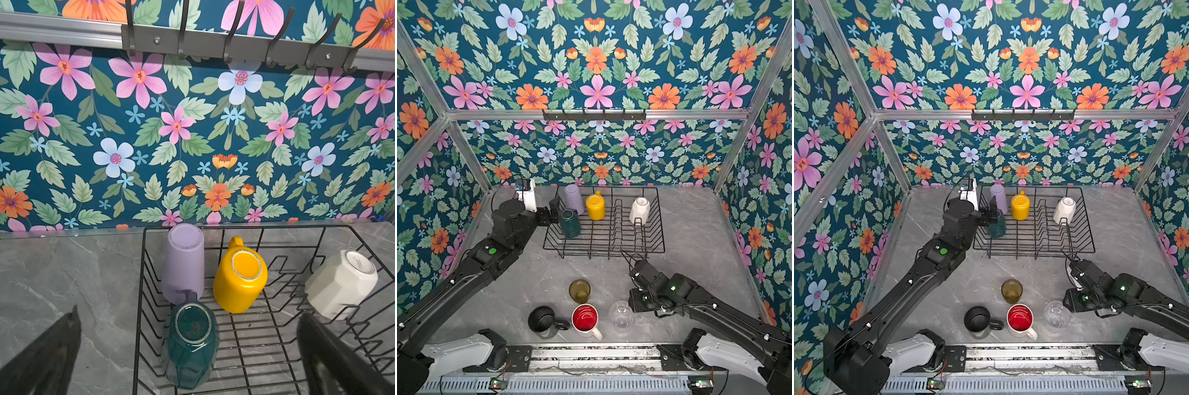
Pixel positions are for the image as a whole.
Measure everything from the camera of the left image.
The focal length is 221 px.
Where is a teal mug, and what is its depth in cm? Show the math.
Pixel: (190, 344)
Edge pixels: (166, 344), (218, 345)
Span in the image = √((218 − 166)² + (345 − 344)²) = 52 px
Actual span ≈ 6.5 cm
Depth = focal length × actual span / span in the image = 221 × 6.5 / 52 = 27.6 cm
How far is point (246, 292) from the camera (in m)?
0.350
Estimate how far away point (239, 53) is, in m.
0.359
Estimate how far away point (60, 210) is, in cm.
54.1
